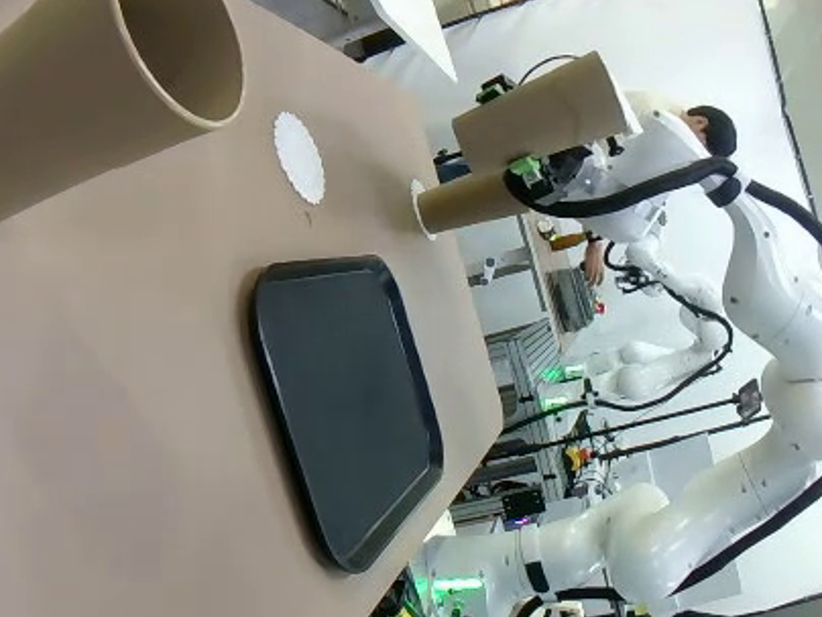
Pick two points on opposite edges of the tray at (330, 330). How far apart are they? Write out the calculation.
Real span: about 27.9 cm
Edge pixels: (308, 260), (392, 535)
Span in the image = sqrt((392 - 308)^2 + (535 - 260)^2) = 288 px
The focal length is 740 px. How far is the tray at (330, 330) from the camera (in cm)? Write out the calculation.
Distance = focal length * real span / span in the image = 740 * 27.9 / 288 = 71.7 cm
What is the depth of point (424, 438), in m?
0.92
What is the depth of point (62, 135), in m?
0.22
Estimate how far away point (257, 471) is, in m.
0.52
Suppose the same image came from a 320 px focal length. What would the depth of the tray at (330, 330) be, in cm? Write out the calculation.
Distance = focal length * real span / span in the image = 320 * 27.9 / 288 = 31.0 cm
